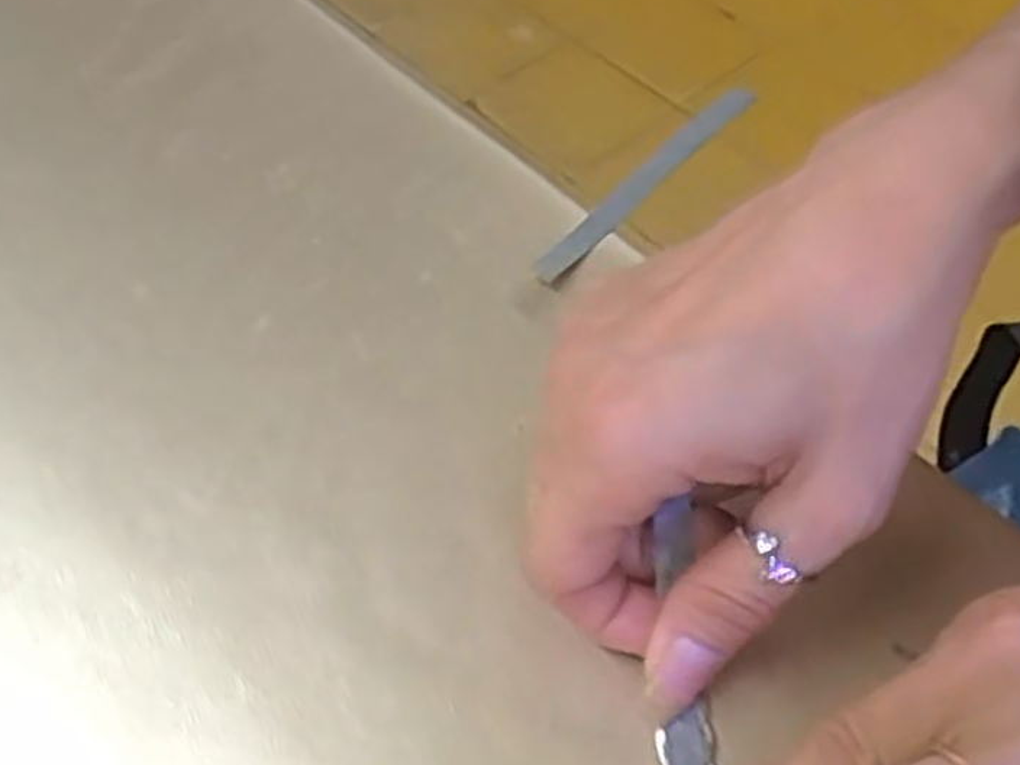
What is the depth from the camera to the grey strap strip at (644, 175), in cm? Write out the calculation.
Opposite edges: (538, 281), (744, 89)
Physical size across the line of sight ≈ 9.0 cm
Apparent size = √((744 − 538)² + (281 − 89)²) = 282 px
Focal length ≈ 1100 px
Depth = focal length × physical size / apparent size = 1100 × 9.0 / 282 = 35.1 cm
